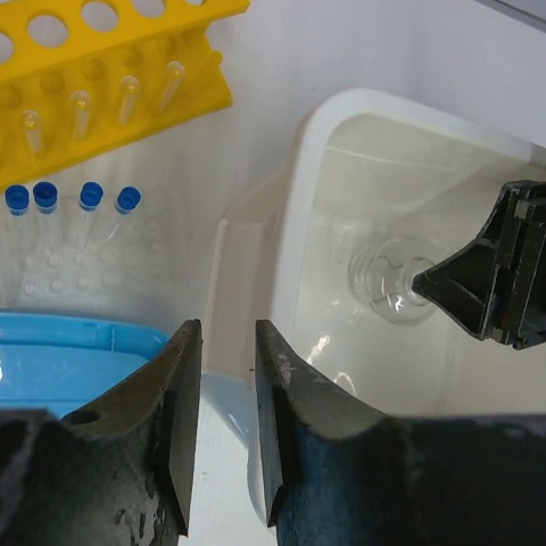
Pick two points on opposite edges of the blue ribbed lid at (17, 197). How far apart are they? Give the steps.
True span ≈ 1.6 cm
Endpoints: (17, 184), (17, 213)
Span in pixels = 213 − 184 = 29 px
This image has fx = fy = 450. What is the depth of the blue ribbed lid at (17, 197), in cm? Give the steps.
Distance = focal length × true span / span in pixels = 450 × 1.6 / 29 = 24.8 cm
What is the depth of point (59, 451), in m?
0.036
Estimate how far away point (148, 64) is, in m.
0.348
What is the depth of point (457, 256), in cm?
30.3
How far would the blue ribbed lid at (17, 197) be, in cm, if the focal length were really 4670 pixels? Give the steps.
Distance = focal length × true span / span in pixels = 4670 × 1.6 / 29 = 257.7 cm
